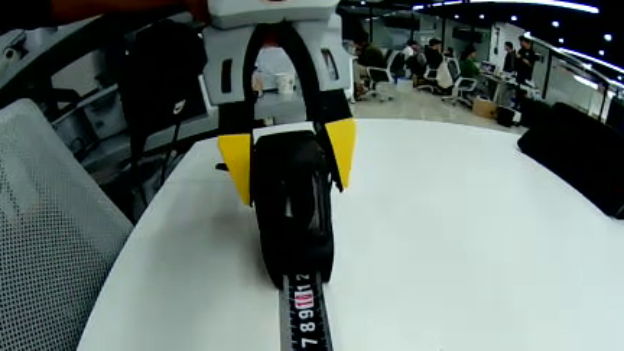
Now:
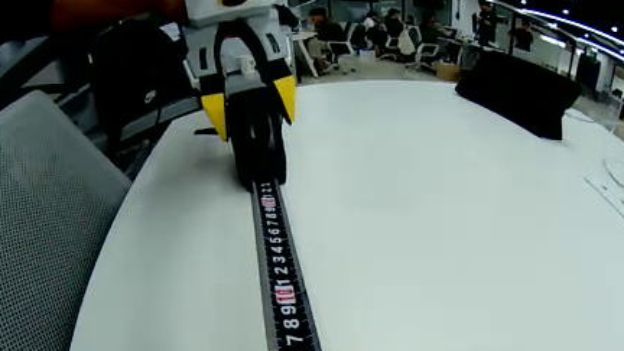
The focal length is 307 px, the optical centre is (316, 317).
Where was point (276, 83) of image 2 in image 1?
[328, 127]
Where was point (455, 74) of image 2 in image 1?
[491, 112]
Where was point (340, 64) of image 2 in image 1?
[377, 91]
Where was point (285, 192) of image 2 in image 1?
[326, 296]
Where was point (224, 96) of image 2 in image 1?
[251, 138]
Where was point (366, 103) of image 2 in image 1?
[422, 153]
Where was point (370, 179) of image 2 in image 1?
[440, 288]
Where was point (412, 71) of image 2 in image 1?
[448, 105]
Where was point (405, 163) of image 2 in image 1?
[480, 261]
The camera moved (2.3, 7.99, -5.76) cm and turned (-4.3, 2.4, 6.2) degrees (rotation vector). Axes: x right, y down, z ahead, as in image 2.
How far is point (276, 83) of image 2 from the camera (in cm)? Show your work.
In image 1: (328, 127)
Lens distortion: too large to triangulate
Estimated depth ~ 21.7 cm
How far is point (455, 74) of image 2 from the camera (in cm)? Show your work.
In image 1: (491, 112)
Lens distortion: too large to triangulate
Estimated depth ~ 289.2 cm
